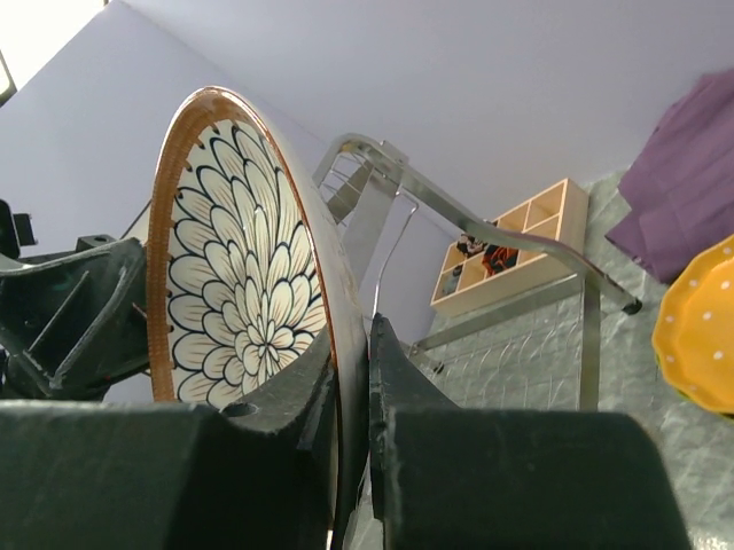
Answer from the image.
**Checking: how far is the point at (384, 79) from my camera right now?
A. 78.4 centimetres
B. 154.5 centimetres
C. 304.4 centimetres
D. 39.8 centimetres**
A.

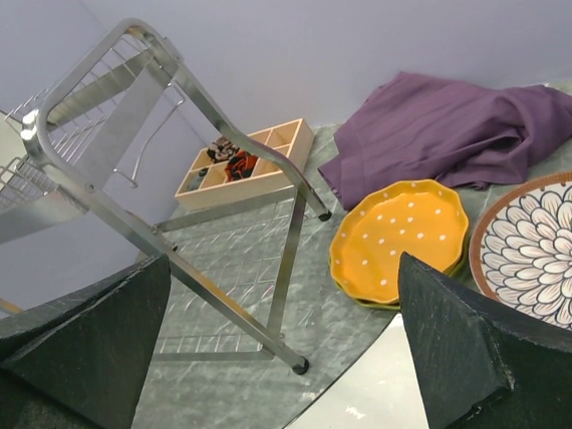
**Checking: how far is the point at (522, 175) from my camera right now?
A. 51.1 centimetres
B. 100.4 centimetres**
A.

